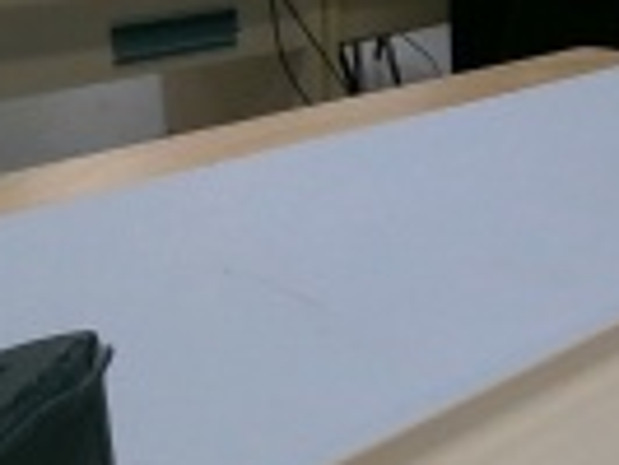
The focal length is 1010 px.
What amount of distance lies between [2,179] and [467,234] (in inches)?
9.24

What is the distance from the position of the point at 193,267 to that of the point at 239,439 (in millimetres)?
109

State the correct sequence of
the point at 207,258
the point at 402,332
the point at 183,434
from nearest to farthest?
the point at 183,434, the point at 402,332, the point at 207,258

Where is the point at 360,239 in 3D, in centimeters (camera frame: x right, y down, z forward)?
(2.2, 0.3, 40.9)

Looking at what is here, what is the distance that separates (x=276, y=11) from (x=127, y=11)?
9.36 inches

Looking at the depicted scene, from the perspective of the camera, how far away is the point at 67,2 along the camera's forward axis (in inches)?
57.16

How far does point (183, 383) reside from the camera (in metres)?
0.318

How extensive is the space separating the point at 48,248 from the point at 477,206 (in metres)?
0.174

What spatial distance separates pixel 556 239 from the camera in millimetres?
406

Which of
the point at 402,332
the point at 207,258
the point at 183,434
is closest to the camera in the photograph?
the point at 183,434

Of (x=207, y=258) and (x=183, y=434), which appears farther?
(x=207, y=258)

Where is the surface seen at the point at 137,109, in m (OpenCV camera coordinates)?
(-0.356, -0.259, 2.270)

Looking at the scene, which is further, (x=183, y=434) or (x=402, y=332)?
(x=402, y=332)

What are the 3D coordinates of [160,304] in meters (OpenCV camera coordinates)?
(-0.050, 0.026, 0.364)

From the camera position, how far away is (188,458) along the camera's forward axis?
0.284 meters

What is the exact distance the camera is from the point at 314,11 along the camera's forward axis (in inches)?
64.96

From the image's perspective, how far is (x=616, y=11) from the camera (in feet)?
4.291

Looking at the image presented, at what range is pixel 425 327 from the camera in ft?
1.132

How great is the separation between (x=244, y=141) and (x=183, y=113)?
1536 mm

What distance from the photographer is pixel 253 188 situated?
1.500ft

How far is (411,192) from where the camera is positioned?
450mm

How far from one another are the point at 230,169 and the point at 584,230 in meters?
0.163
